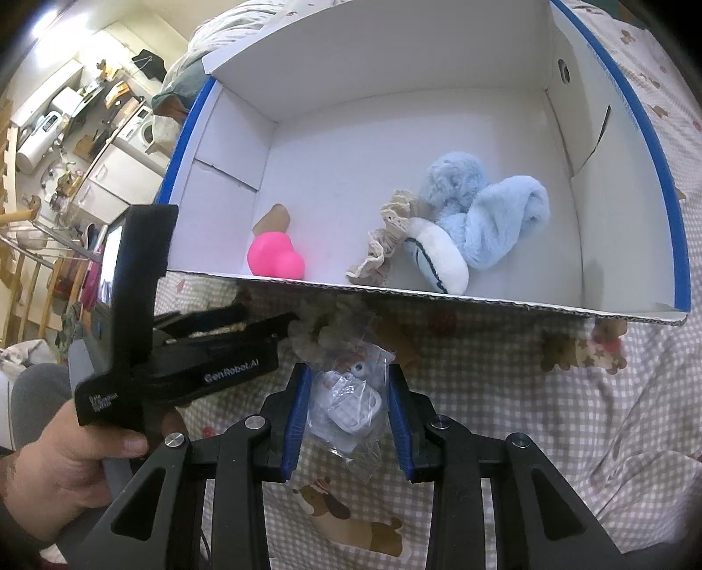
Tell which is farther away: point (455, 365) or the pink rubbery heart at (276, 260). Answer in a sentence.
Of point (455, 365) and the pink rubbery heart at (276, 260), the one with the larger depth is the pink rubbery heart at (276, 260).
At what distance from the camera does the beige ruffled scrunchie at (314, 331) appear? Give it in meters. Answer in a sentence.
The beige ruffled scrunchie at (314, 331) has a depth from the camera of 0.172 m.
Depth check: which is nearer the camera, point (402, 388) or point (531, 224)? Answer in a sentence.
In this photo, of point (402, 388) and point (531, 224), the one closer to the camera is point (402, 388).
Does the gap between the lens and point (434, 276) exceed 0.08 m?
yes
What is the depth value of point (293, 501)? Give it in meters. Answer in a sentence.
The depth of point (293, 501) is 0.153 m.
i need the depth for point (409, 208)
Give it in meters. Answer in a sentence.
The camera is separated from point (409, 208) by 0.161 m.
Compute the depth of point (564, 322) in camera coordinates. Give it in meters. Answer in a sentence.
Looking through the camera, point (564, 322) is about 0.138 m away.
